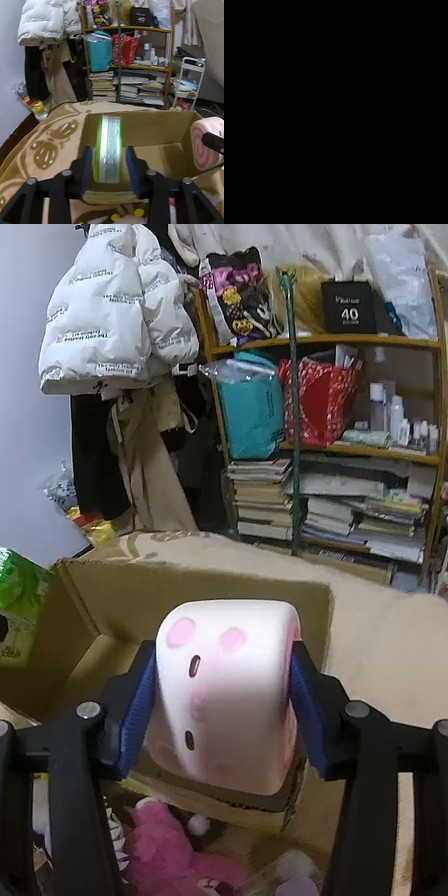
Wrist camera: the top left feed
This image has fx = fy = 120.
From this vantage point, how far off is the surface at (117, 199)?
147 mm
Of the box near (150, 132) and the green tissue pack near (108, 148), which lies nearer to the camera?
the green tissue pack
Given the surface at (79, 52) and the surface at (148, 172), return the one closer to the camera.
the surface at (148, 172)
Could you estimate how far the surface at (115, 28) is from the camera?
739 mm
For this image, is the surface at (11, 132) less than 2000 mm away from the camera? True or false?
true
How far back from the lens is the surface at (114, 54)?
866 mm
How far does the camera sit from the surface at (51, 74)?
860 mm
